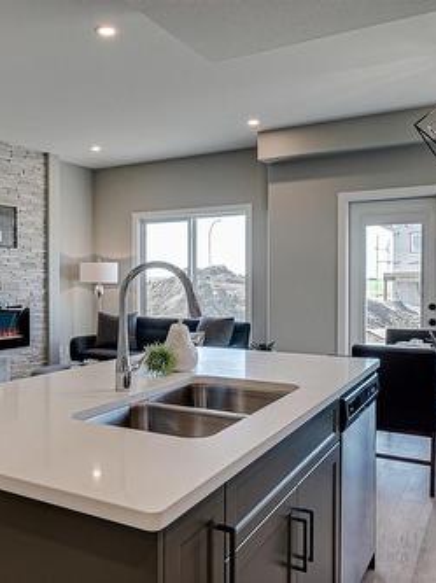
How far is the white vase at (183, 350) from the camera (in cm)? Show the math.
Edge pixels: (172, 324), (190, 372)
Real size ≈ 20.8 cm
Apparent size = √((190 − 172)² + (372 − 324)²) = 51 px
Focal length ≈ 540 px
Depth = focal length × real size ÷ apparent size = 540 × 20.8 ÷ 51 = 220.2 cm
